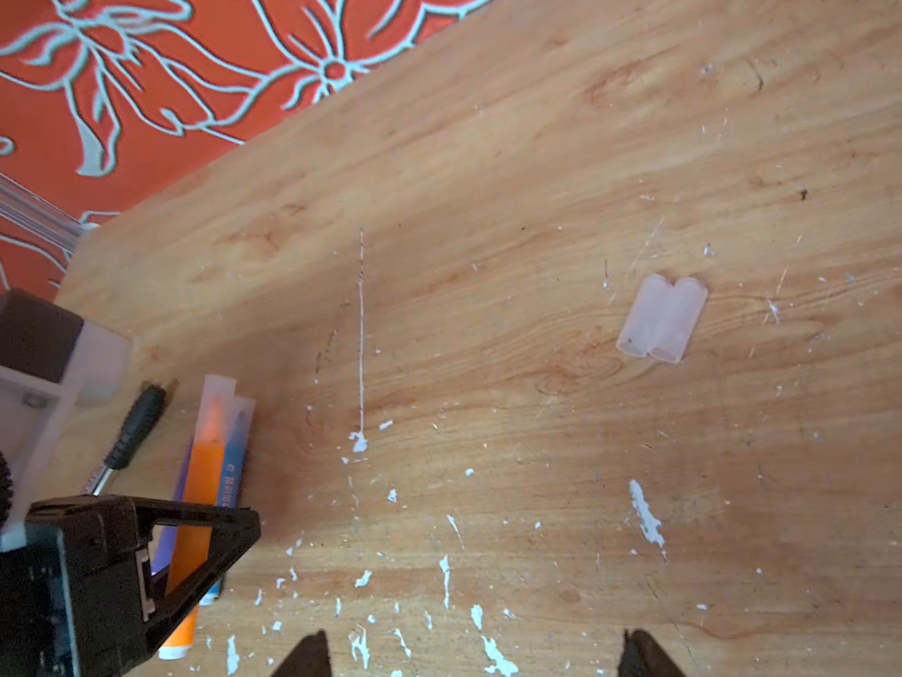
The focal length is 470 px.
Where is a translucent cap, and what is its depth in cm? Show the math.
Pixel: (665, 312)
Opposite edges: (647, 355), (678, 279)
Apparent size = √((678 - 647)² + (355 - 279)²) = 82 px
Real size ≈ 3.9 cm
Distance = focal length · real size / apparent size = 470 · 3.9 / 82 = 22.4 cm
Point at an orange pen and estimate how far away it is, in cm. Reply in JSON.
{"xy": [200, 548], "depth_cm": 24.5}
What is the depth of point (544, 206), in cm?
29.8
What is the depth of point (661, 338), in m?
0.222
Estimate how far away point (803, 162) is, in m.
0.231
